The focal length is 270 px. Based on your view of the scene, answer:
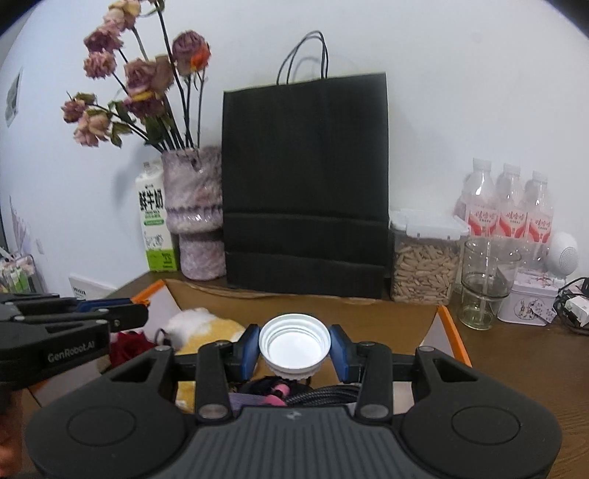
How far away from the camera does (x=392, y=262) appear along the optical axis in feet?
1.25

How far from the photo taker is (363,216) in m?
0.36

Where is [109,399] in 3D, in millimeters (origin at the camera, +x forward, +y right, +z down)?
(51, -46, 33)

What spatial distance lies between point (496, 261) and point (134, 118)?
0.69 meters

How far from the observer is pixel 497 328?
30.6 cm

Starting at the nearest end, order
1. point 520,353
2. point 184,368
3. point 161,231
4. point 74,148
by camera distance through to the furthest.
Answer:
1. point 184,368
2. point 520,353
3. point 161,231
4. point 74,148

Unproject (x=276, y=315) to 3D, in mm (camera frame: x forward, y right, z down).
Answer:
(299, -20, 54)

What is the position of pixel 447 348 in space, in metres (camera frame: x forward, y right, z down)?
(0.204, 0.133, 0.072)

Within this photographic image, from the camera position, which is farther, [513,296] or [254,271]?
[254,271]

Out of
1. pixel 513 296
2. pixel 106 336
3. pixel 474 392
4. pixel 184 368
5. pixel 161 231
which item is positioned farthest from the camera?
pixel 161 231

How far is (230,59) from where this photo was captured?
425 millimetres

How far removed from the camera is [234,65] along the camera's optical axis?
428 mm

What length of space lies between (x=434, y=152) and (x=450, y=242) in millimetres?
168

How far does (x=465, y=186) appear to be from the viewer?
371 millimetres

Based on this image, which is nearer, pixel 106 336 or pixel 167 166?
pixel 106 336

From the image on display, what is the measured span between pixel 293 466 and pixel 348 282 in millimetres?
364

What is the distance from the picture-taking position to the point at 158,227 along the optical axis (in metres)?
0.51

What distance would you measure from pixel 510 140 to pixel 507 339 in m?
0.33

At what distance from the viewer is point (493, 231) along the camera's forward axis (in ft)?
1.14

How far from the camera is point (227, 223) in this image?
429mm

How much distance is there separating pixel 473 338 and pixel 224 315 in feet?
1.05

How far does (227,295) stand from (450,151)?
1.355 ft
